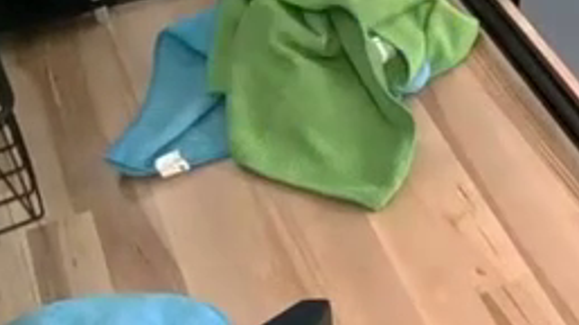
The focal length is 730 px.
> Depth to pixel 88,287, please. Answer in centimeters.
I'd say 52 centimeters.
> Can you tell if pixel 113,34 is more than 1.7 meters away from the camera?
Nope.
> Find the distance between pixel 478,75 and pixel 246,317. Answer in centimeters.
The distance is about 29 centimeters.
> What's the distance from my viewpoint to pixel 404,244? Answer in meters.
0.52 meters from the camera.
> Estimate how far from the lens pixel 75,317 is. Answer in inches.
The depth is 18 inches.
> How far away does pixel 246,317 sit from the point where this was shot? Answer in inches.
The depth is 20 inches.
